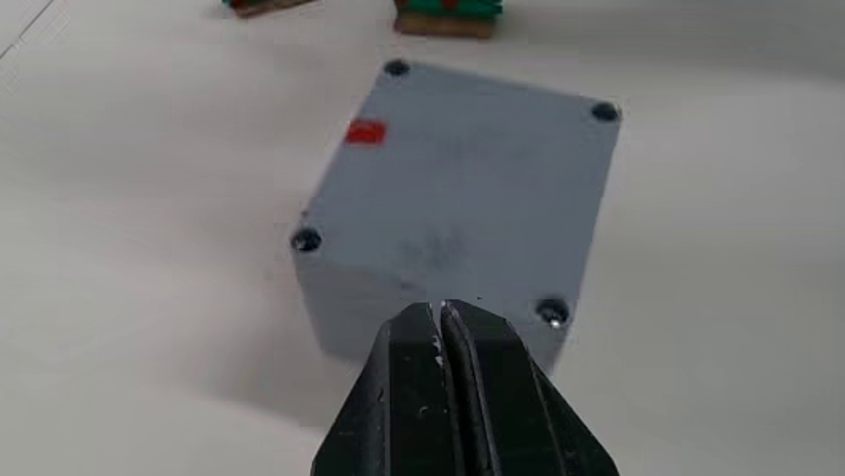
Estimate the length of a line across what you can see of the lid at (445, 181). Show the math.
Actual span ≈ 7.0 cm
Edges: (337, 155), (593, 218)
Span in pixels = √((593 − 337)² + (218 − 155)²) = 264 px
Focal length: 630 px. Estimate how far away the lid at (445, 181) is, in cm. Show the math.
Distance from the camera = focal length × actual span / span in pixels = 630 × 7.0 / 264 = 16.7 cm
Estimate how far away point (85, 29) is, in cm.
30.7
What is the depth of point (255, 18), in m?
0.302
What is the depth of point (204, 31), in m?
0.299
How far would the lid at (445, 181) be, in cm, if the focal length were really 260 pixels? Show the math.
Distance from the camera = focal length × actual span / span in pixels = 260 × 7.0 / 264 = 6.9 cm
